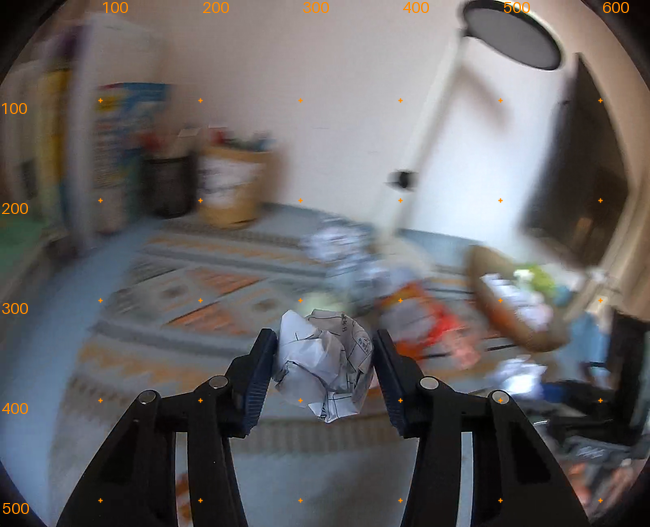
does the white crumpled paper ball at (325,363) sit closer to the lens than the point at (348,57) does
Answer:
yes
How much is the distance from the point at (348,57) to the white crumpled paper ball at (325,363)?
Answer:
~42.7 centimeters
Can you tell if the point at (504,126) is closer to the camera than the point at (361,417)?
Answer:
no
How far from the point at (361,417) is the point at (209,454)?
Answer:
~16.2 centimeters
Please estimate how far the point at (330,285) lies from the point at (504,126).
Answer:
~52.0 centimeters
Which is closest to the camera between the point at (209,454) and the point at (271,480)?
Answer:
the point at (209,454)
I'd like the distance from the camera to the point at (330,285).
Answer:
~30.8 centimeters
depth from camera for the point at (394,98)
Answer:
~33.9 centimeters
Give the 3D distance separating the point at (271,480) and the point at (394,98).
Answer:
~50.8 centimeters
